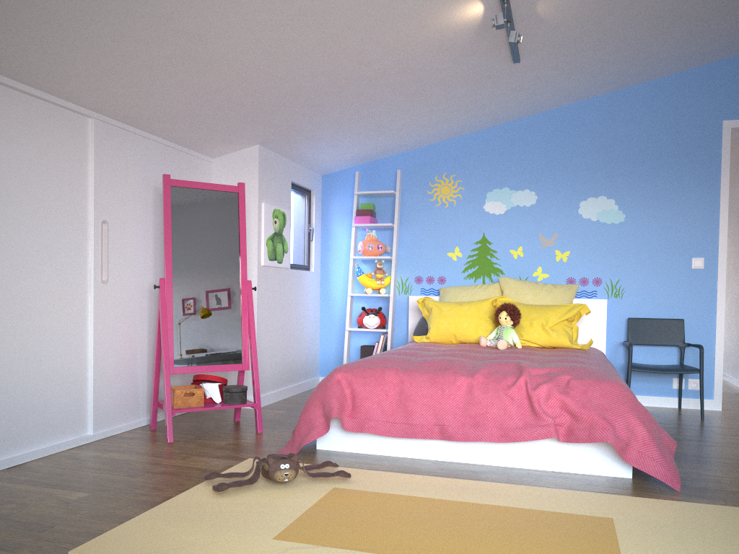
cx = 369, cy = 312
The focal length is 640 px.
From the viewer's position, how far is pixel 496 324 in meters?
4.65

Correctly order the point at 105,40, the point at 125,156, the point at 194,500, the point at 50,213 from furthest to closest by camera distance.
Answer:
the point at 125,156 > the point at 50,213 > the point at 105,40 > the point at 194,500

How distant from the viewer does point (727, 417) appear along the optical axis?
175 inches

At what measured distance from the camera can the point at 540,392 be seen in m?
3.01

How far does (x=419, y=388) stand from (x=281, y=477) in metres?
0.88

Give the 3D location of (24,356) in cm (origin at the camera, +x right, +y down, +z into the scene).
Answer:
(-163, 21, 303)

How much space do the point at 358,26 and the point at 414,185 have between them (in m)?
2.37

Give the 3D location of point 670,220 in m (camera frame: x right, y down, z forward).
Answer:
(2.25, -0.69, 4.79)

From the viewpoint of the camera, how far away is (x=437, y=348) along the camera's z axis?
4.36 m

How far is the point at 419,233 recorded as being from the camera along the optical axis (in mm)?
5349

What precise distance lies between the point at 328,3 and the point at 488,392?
1.92 meters

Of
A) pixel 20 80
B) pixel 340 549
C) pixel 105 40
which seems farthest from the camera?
pixel 20 80

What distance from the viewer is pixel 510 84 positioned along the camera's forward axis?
14.0ft

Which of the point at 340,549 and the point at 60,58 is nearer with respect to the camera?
the point at 340,549

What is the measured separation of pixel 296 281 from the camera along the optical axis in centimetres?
511

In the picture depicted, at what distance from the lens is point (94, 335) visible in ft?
11.3

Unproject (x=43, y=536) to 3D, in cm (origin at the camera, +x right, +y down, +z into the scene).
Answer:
(-108, 74, 212)

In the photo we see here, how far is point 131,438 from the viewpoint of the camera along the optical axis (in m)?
3.52

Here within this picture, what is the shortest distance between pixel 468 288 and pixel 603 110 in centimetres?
172

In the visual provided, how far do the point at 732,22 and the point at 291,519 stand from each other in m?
3.98

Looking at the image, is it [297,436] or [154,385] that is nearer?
[297,436]

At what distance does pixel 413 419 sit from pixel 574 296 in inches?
87.6

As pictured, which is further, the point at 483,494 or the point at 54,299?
the point at 54,299
